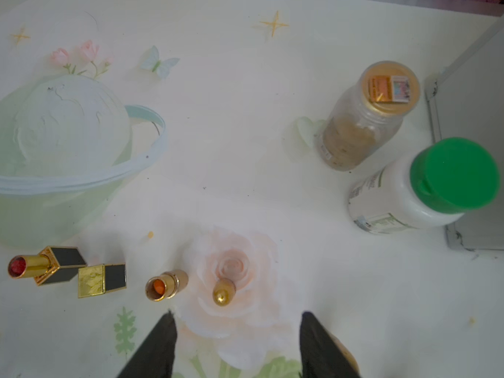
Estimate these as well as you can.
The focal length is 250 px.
For the fingers to line up with the black-and-gold square lipstick near (55,264), the hand should shift 15.7 cm to the left.
The black-and-gold square lipstick near (55,264) appears at a camera distance of 21.2 cm.
Aligning the TCP with the white bottle requires a shift to the right.
The white bottle lies ahead of the gripper tips, along the gripper axis, by 6.3 cm.
